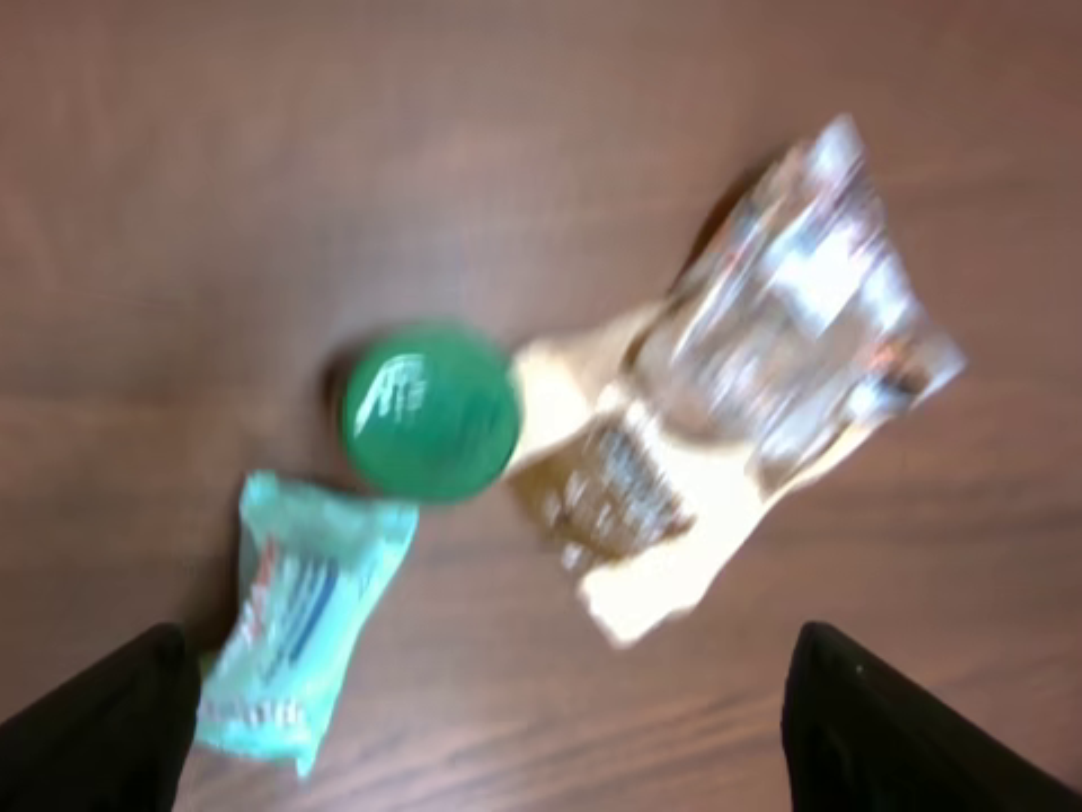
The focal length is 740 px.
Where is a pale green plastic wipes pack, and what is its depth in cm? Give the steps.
Position in the image: (323, 540)
Edge pixels: (272, 759), (332, 495)
Apparent span = √((332 − 272)² + (759 − 495)²) = 271 px
Actual span ≈ 11.9 cm
Depth = focal length × actual span / apparent span = 740 × 11.9 / 271 = 32.5 cm
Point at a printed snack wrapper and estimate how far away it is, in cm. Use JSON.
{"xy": [704, 404], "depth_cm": 33.7}
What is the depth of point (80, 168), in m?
0.308
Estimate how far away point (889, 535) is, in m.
0.401
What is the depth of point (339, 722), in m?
0.344
